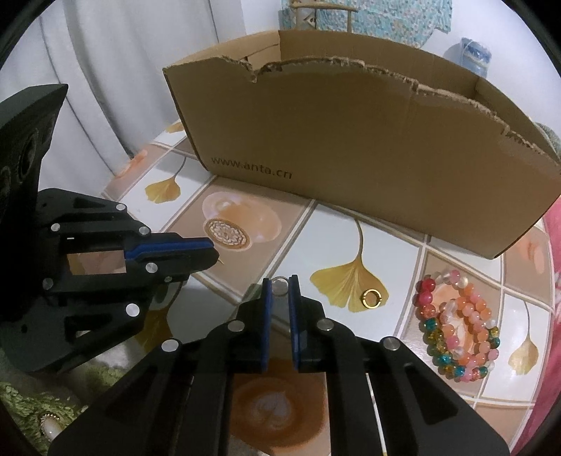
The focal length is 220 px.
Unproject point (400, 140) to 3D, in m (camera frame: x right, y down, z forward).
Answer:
(0.065, -0.049, 0.093)

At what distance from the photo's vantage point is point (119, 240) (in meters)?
0.105

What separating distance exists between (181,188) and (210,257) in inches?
3.95

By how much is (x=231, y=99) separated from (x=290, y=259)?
0.368ft

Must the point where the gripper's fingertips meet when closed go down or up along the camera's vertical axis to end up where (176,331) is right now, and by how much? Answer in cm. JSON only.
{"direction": "down", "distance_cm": 3.0}

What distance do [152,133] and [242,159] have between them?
3.993 feet

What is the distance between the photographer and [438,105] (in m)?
0.066

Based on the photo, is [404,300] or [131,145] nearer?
[404,300]

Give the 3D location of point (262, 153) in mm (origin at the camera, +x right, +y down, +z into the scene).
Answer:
(-11, -57, 148)

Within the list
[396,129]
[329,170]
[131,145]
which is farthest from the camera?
[131,145]

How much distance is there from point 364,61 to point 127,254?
33.6cm

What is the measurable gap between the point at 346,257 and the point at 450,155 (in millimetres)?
94

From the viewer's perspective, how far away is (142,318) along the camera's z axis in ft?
0.255

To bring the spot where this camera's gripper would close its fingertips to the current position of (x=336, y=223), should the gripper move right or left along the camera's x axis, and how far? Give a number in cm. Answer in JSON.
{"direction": "right", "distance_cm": 4.2}

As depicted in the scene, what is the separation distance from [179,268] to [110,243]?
49 mm

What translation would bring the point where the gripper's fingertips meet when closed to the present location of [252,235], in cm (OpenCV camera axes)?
(-1.9, -3.4, 2.8)

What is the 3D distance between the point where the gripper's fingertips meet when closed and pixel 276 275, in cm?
1.3

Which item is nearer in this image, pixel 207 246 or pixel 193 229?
pixel 207 246

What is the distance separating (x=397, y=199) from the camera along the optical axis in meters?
0.129

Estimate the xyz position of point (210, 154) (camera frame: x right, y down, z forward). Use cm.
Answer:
(-5.9, -6.8, 17.4)

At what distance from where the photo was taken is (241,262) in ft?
0.480

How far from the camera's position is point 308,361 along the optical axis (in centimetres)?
6.5

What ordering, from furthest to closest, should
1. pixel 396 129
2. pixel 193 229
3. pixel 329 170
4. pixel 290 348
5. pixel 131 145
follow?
pixel 131 145
pixel 193 229
pixel 329 170
pixel 290 348
pixel 396 129

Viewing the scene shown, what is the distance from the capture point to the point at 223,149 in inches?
6.32

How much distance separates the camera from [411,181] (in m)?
0.111

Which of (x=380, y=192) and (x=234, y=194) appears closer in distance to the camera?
(x=380, y=192)

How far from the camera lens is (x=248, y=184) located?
186 millimetres
